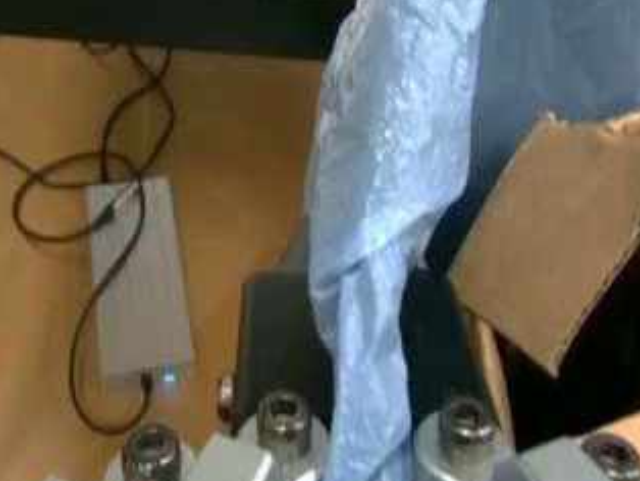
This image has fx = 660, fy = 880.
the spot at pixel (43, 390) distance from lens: 36.9 inches
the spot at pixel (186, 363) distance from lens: 39.0 inches
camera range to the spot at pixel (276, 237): 45.0 inches
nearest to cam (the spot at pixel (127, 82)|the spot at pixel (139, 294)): the spot at pixel (139, 294)
